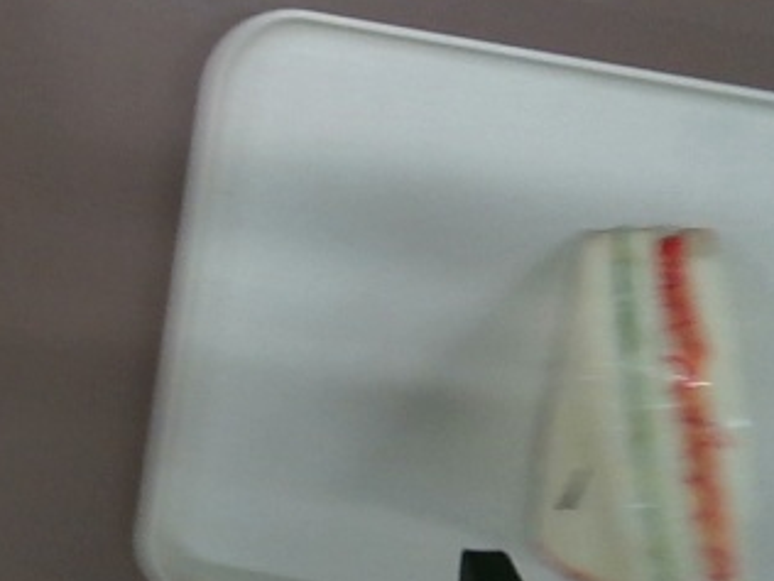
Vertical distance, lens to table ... 37.6 cm
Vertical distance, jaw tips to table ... 23.4 cm
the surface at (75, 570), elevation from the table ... 0.0 cm
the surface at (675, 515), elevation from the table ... 7.6 cm
